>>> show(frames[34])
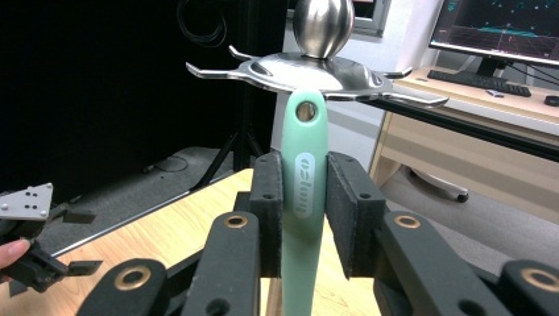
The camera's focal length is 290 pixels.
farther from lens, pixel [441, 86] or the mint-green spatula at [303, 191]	pixel [441, 86]
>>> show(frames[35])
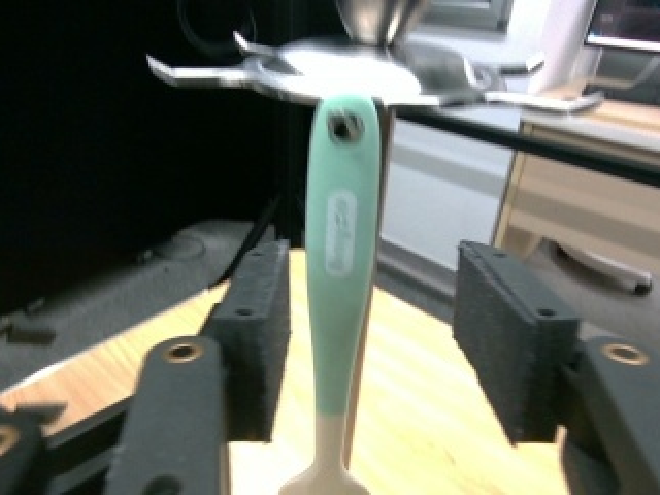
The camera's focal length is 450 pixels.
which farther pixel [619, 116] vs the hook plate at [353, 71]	pixel [619, 116]
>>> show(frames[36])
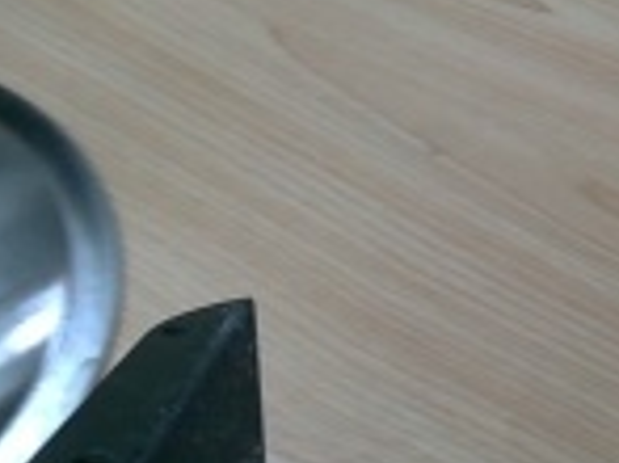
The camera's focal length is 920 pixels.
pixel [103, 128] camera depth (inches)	8.9
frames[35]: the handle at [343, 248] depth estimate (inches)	4.4
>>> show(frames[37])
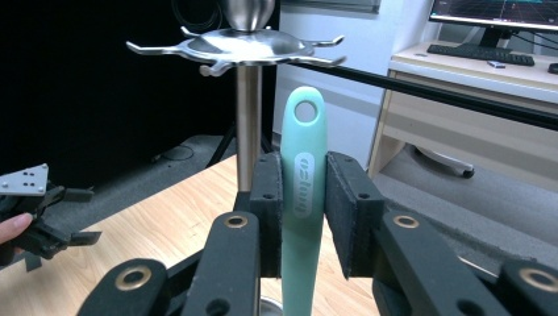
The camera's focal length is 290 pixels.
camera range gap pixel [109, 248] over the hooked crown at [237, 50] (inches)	14.4
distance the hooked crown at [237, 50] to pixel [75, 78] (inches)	57.4
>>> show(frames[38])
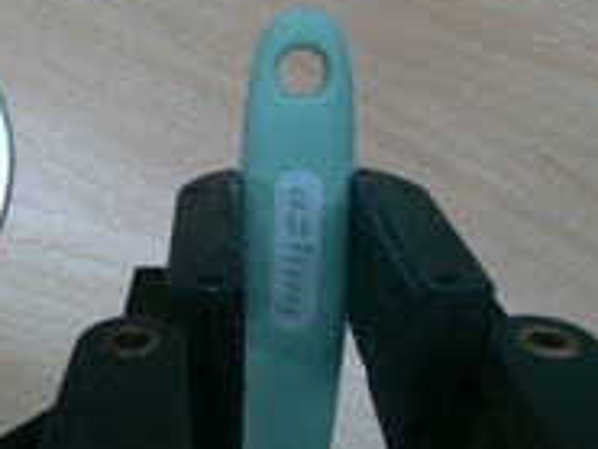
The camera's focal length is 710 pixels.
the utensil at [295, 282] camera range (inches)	4.1
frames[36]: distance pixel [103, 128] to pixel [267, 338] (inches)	2.8
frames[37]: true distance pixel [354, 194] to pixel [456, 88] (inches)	53.9
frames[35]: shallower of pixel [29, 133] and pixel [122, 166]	pixel [29, 133]
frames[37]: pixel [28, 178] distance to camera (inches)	14.8
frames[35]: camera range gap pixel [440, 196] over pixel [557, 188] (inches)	10.0
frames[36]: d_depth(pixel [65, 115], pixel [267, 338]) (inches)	1.6
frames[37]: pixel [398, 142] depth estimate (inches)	74.3
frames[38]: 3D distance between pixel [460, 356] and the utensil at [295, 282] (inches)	1.3
